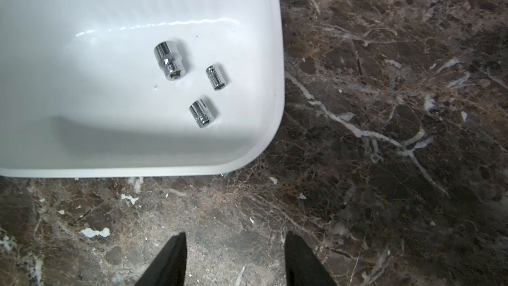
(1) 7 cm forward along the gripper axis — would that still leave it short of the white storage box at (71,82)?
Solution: yes
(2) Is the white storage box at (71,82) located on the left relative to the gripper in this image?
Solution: yes
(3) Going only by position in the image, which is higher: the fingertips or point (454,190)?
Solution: point (454,190)
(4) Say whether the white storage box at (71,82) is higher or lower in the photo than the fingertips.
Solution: higher
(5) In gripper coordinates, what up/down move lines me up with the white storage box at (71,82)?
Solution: up: 2.8 cm
